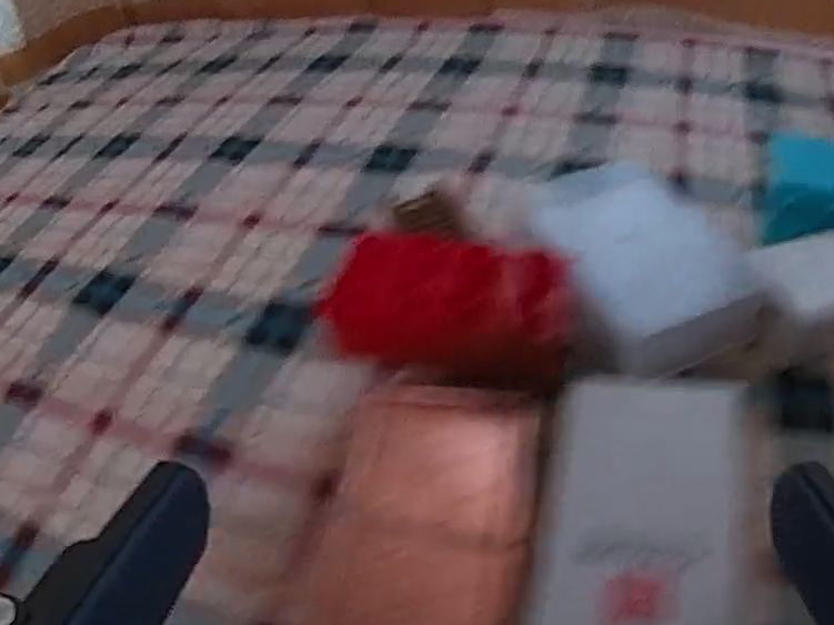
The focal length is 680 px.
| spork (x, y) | Not visible. |
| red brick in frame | True. |
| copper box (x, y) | (424, 521) |
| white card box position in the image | (635, 554) |
